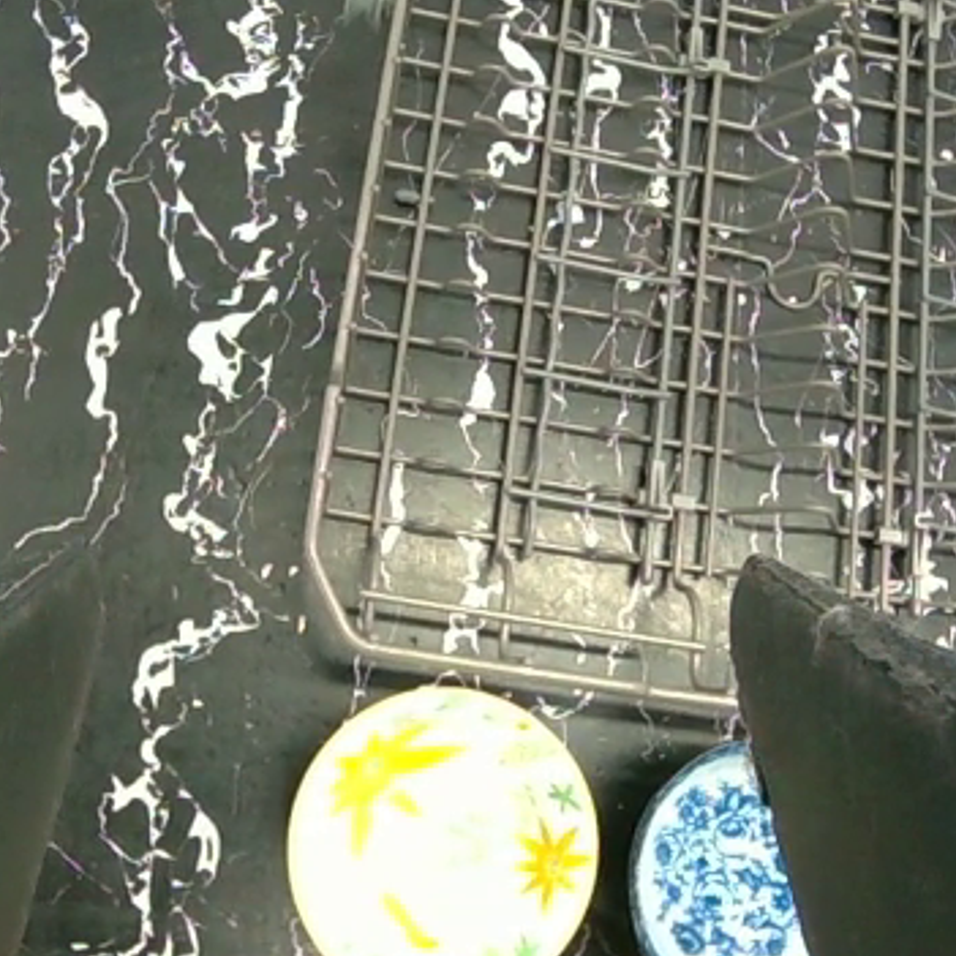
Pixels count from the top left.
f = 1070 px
Along the tool axis, the dish rack located at (772,262) sits beyond the tool tip by 33.4 cm.
To center on the dish rack located at (772,262), the arm must translate right.
